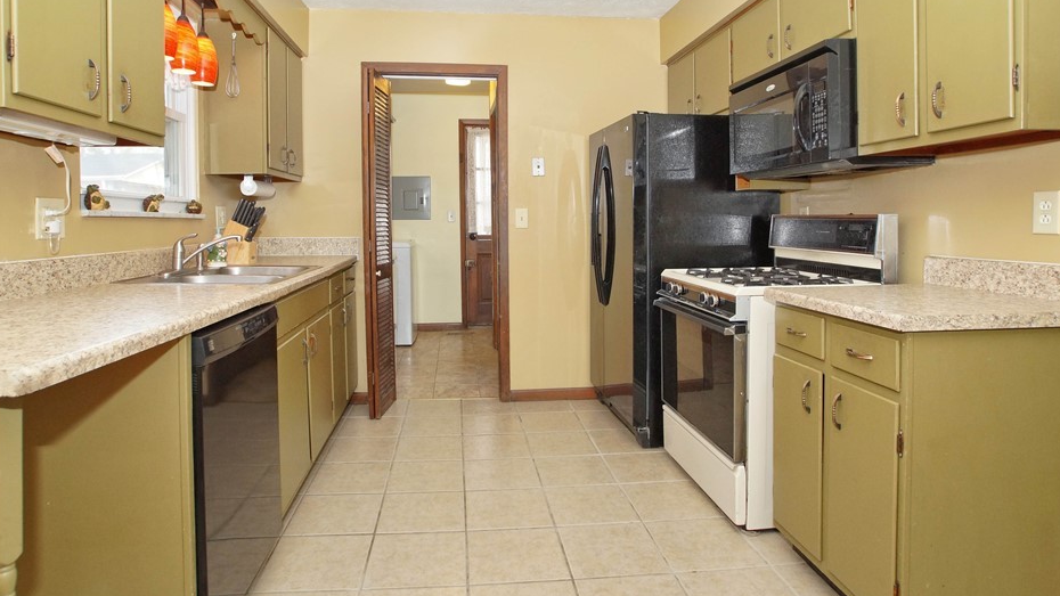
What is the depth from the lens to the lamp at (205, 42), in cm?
237.7
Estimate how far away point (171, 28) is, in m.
2.138
